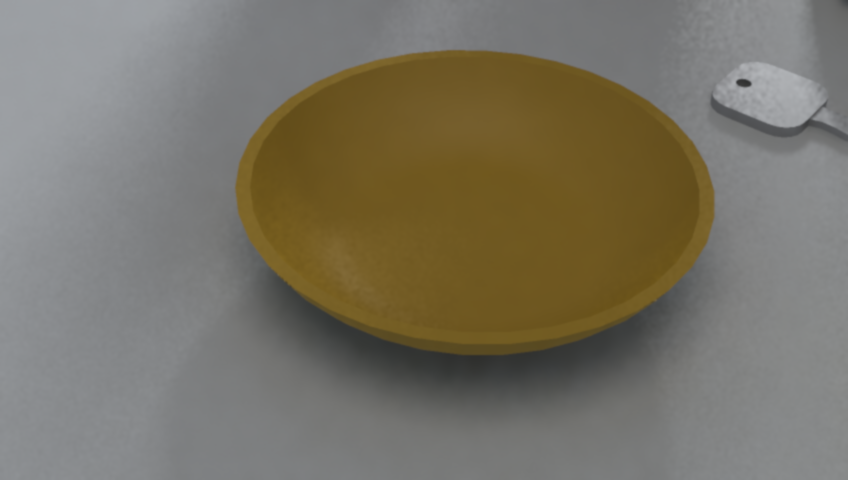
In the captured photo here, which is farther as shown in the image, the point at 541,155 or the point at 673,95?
the point at 673,95

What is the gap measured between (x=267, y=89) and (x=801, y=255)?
13.7 cm

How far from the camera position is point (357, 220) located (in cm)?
28.0

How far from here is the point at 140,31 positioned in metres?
0.347

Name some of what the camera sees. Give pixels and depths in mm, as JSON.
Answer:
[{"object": "bowl", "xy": [475, 200], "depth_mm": 286}]

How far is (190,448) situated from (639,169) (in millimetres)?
115

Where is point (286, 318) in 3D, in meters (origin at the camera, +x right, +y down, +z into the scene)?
(-0.028, 0.016, 0.262)

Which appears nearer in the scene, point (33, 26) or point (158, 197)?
point (158, 197)

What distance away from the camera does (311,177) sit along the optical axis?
28.2 cm

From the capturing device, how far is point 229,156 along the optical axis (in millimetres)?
304

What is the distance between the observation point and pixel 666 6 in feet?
1.185

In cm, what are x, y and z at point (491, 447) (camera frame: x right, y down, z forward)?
(1.2, 3.8, 23.7)

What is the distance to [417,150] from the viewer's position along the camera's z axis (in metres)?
0.297

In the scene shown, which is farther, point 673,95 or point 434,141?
point 673,95

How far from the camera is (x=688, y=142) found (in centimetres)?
27.6

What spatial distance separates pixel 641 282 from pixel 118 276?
109mm

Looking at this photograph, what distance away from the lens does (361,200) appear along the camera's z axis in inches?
11.23

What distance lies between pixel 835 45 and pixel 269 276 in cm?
17.3
